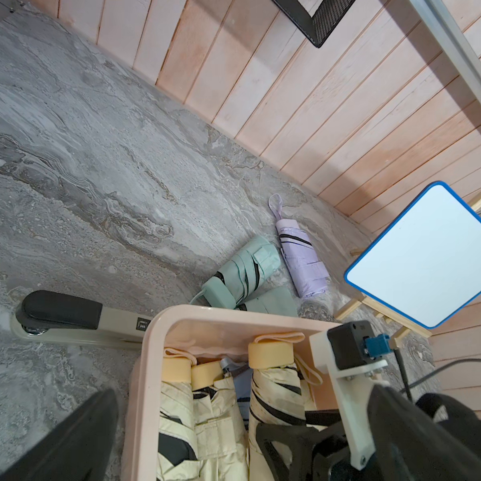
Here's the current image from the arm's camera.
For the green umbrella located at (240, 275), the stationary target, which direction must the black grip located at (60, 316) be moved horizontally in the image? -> right
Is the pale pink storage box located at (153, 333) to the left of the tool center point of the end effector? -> yes
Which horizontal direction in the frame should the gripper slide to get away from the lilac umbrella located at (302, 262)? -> left
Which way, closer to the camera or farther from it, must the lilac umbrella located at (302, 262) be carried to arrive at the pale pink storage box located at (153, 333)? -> closer
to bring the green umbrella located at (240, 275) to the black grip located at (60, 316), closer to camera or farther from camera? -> closer
